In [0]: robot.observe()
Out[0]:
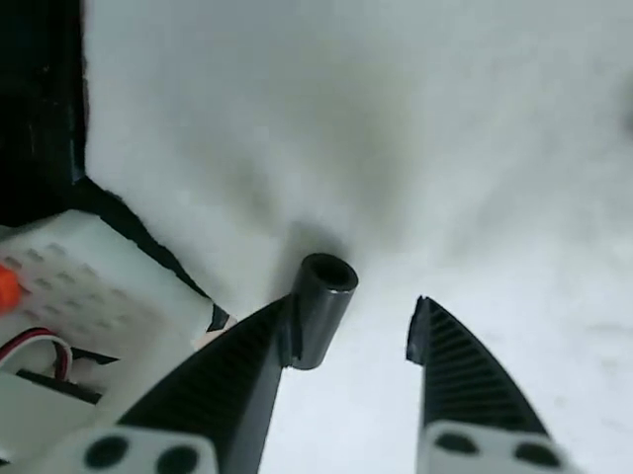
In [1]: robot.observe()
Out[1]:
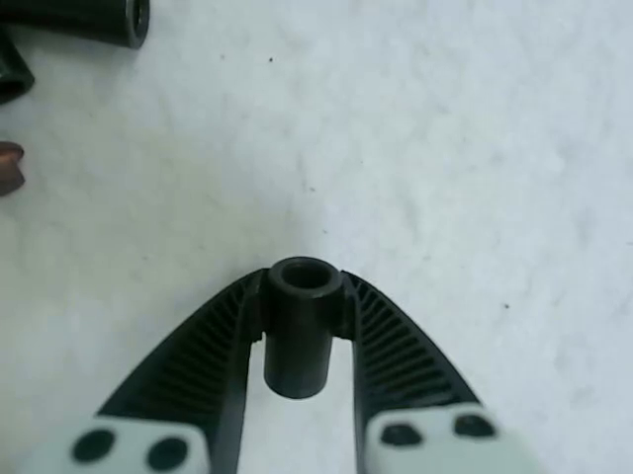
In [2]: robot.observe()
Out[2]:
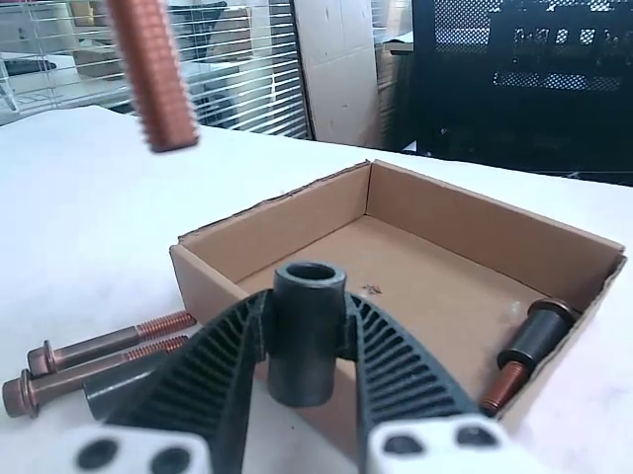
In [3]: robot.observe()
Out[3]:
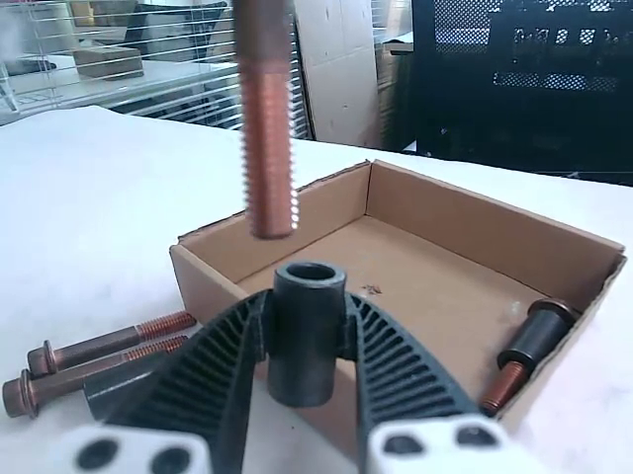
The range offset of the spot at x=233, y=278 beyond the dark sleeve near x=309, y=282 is 0.137 metres.
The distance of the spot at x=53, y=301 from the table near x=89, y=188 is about 0.159 metres.
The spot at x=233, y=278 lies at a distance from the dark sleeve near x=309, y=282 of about 0.146 metres.
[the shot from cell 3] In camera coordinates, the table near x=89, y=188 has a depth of 0.379 metres.
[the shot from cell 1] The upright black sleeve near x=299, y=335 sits 0.121 metres from the camera.
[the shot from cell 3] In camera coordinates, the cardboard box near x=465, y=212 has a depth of 0.270 metres.
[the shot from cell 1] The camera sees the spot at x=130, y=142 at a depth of 0.144 metres.
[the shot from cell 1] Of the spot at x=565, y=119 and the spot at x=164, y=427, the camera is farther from the spot at x=565, y=119.
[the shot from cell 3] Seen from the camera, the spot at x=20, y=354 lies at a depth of 0.213 metres.
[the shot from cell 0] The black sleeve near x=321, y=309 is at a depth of 0.129 metres.
